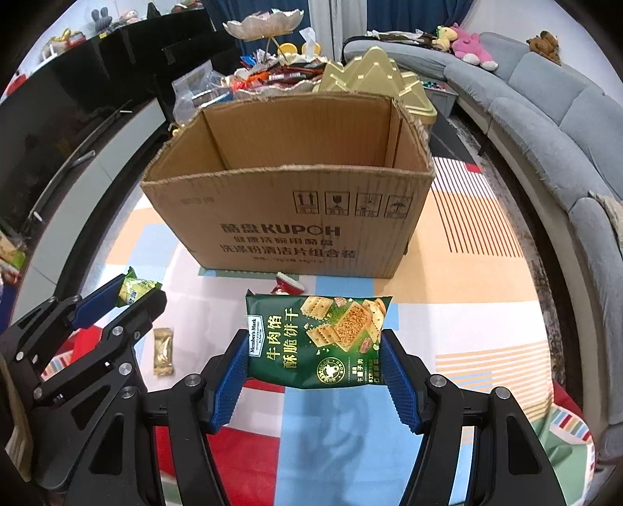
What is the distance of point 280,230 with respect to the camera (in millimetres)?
202

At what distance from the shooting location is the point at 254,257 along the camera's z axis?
0.25 metres

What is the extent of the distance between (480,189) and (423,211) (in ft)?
0.50

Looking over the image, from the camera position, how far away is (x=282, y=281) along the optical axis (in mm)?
259

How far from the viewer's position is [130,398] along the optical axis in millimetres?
56

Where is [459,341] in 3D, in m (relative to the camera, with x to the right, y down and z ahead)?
(0.159, 0.080, 0.222)

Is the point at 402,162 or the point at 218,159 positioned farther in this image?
the point at 218,159

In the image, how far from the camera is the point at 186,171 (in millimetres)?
226

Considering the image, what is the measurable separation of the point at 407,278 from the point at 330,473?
0.747 ft

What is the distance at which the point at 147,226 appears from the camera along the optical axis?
35.1cm

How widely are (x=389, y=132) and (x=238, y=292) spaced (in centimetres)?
26.0

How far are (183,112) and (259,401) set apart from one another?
0.59 meters

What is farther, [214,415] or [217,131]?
[217,131]

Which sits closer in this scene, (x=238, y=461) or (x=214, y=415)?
(x=214, y=415)

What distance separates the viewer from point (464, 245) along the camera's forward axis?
11.13 inches

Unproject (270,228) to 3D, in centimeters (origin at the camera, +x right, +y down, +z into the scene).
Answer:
(-3.8, -3.4, 20.1)

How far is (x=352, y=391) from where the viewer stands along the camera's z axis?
0.21 metres

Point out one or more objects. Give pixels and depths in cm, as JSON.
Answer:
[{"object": "dark-green cracker bag", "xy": [317, 343], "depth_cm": 11.5}, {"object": "open cardboard box", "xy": [288, 218], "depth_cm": 18.7}]
